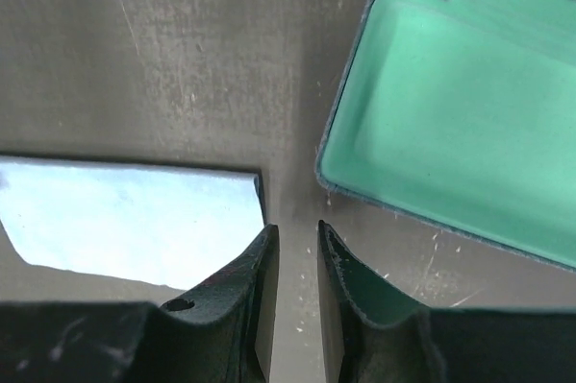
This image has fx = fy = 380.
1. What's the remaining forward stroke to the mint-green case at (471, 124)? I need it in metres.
Approx. 0.015 metres.
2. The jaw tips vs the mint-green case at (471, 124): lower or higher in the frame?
Lower.
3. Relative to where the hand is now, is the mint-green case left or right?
Right.
